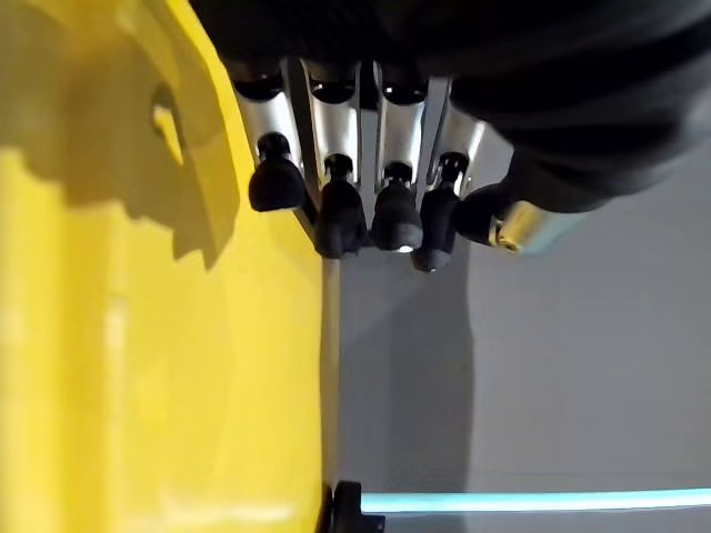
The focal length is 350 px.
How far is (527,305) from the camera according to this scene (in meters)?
0.73

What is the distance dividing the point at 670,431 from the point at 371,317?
0.64 metres

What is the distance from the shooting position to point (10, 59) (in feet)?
0.24

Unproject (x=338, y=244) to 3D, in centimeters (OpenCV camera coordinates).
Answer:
(-0.8, -1.4, 11.0)

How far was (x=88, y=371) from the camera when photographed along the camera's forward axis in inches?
3.54

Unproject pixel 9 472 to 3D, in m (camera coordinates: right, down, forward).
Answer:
(-0.075, 0.039, 0.072)

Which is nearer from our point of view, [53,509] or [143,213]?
[53,509]

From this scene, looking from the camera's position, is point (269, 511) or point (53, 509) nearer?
point (53, 509)

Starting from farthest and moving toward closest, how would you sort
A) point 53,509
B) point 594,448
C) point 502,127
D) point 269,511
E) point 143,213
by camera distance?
point 594,448, point 269,511, point 143,213, point 53,509, point 502,127

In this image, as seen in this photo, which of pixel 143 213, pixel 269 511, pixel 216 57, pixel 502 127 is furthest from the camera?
pixel 269 511

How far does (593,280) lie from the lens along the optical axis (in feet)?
2.36

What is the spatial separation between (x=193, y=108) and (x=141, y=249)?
0.201 feet

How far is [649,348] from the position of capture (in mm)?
709

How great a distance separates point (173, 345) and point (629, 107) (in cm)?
13.4

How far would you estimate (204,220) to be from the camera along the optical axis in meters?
0.14

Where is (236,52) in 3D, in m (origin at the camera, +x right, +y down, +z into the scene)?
(-0.028, -0.051, 0.075)

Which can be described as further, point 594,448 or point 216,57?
point 594,448

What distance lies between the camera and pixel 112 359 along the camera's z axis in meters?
0.10

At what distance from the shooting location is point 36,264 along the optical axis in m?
0.08

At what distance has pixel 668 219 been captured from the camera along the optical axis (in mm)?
712

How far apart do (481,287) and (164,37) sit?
70.3 cm
